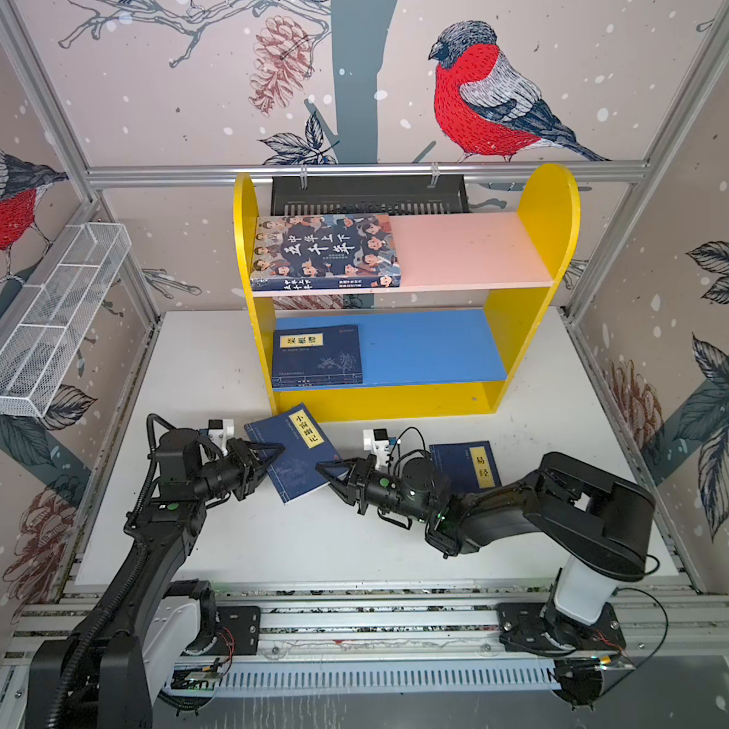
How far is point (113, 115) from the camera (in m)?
0.879
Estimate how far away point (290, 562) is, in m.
0.825
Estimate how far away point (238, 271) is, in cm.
66.1
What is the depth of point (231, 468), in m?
0.728
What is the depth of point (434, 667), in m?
0.713
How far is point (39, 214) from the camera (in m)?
0.830
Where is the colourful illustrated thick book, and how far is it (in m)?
(293, 251), 0.723 m
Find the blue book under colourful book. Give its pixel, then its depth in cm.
(310, 356), 92.8 cm
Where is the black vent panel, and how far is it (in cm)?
(321, 195), 95.5 cm
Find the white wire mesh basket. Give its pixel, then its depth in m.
(20, 378), 0.706 m
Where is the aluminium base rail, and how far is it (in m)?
(318, 643), 0.735 m
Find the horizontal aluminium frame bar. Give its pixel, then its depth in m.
(586, 169), 0.937 m
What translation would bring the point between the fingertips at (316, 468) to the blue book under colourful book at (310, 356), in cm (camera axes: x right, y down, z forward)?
-2.2, -19.6, 14.8
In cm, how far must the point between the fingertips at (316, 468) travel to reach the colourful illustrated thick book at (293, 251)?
37.6
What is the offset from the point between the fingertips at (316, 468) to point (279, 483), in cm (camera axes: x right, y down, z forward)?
-6.2, 1.8, -2.8
